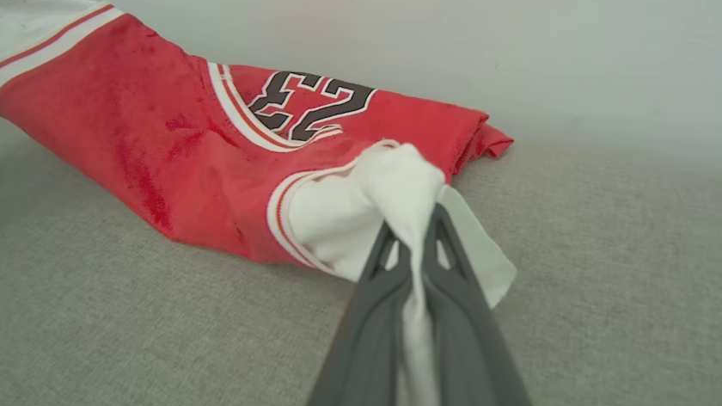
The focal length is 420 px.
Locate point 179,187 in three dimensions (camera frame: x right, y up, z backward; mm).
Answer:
(-110, 10, -268)

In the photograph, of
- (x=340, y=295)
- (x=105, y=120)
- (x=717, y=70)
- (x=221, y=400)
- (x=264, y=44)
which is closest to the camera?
(x=221, y=400)

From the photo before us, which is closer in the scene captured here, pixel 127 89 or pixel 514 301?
pixel 514 301

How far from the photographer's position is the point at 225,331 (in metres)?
0.218

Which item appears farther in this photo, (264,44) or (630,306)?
(264,44)

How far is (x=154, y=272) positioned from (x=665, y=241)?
0.293 meters

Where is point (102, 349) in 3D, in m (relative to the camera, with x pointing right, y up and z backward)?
(-0.127, -0.072, -0.222)

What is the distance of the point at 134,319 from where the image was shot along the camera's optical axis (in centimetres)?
23.1

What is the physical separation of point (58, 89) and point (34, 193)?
0.084 m

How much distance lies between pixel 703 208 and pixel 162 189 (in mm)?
337

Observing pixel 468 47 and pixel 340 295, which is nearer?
pixel 340 295

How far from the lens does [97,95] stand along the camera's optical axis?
0.947 feet

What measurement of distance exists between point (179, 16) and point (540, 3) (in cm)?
46.9

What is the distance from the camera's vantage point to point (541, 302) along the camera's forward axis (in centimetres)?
20.4

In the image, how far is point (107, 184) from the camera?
28.0 centimetres

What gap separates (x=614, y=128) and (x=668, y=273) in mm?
262

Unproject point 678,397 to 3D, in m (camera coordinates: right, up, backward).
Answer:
(0.136, -0.085, -0.165)

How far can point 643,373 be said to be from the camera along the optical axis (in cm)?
17.4

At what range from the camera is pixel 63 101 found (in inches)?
11.19

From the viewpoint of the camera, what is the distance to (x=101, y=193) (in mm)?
309

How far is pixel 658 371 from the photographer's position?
0.570 feet

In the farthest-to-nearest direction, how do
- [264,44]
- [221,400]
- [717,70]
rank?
1. [264,44]
2. [717,70]
3. [221,400]

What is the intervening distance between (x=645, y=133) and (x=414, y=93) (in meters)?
0.258
